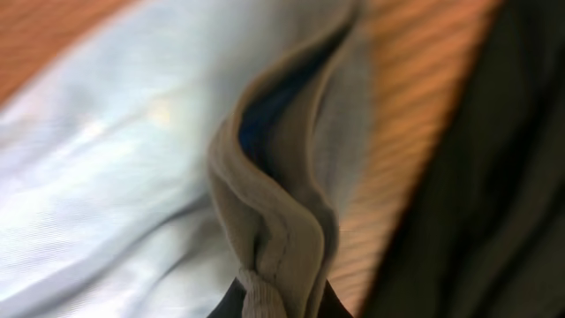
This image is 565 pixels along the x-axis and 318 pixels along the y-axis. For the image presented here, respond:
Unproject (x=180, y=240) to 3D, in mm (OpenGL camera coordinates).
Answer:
(-49, -41, -142)

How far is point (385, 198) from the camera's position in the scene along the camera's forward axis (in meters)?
0.136

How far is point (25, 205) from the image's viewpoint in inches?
5.27

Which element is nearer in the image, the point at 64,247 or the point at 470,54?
the point at 470,54

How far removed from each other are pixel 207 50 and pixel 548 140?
0.475 ft

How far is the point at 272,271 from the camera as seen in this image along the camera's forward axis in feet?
0.246

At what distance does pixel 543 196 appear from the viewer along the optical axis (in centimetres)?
12.7

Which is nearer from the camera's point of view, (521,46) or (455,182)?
(521,46)

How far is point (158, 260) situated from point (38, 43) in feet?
0.354

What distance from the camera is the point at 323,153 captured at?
126 mm

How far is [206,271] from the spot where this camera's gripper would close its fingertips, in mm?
70

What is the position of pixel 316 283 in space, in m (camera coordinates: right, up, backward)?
(0.009, -0.029, -0.067)

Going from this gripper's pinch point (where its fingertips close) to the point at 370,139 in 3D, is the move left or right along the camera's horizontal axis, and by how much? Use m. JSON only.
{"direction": "right", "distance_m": 0.040}

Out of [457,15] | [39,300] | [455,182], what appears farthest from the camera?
[39,300]

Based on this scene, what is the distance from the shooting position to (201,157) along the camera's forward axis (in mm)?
126

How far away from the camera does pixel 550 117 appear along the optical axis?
0.380 ft

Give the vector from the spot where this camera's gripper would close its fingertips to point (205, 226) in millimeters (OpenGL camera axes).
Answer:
(-36, 1, -45)

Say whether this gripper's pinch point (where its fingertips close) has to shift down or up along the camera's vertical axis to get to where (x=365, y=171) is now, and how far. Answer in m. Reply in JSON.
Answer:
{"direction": "up", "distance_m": 0.028}

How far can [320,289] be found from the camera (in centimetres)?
6.4

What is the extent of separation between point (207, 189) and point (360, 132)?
0.073 meters

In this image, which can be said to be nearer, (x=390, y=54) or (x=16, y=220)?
(x=390, y=54)

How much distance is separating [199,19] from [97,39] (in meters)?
0.040

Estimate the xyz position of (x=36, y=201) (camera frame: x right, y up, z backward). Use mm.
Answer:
(-114, -21, -133)

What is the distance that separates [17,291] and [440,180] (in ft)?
0.729

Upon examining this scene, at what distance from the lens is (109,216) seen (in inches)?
5.34

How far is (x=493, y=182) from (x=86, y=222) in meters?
0.192

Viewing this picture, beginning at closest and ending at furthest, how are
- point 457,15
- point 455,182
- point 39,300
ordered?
1. point 457,15
2. point 455,182
3. point 39,300
